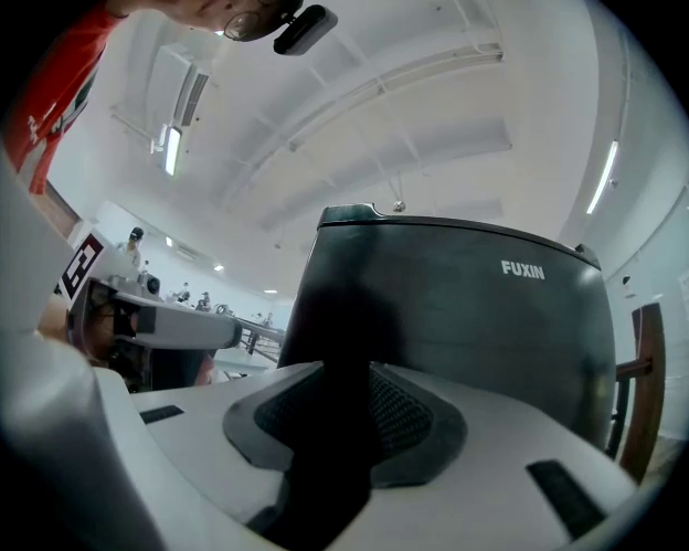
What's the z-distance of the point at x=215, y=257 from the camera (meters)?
about 3.913 m

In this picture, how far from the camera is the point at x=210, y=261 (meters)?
about 3.843 m

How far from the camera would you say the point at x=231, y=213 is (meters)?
about 3.798 m

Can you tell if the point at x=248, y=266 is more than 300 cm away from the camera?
yes

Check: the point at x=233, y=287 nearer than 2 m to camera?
no

